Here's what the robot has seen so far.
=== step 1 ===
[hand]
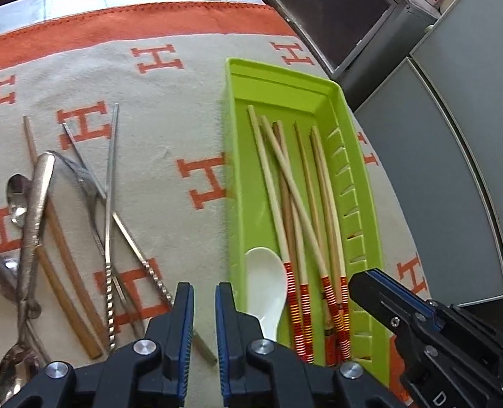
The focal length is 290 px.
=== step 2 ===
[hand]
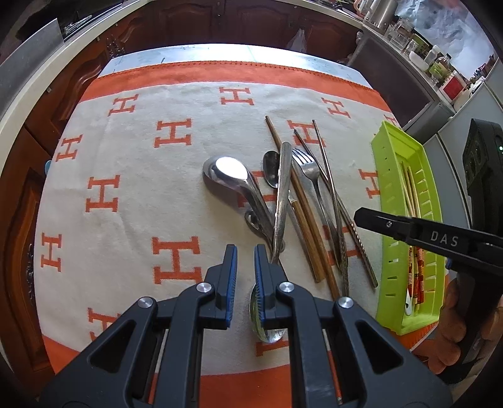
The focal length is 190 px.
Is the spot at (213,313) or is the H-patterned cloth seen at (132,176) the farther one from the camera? The more distant is the H-patterned cloth seen at (132,176).
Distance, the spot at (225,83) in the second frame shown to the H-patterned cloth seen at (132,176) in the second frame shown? Roughly 19.7cm.
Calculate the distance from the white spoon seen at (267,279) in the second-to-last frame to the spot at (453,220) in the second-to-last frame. ~52.5cm
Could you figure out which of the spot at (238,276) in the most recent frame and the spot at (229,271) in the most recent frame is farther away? It would be the spot at (238,276) in the most recent frame.
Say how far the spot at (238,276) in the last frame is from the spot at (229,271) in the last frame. Estimated: 8.2cm.
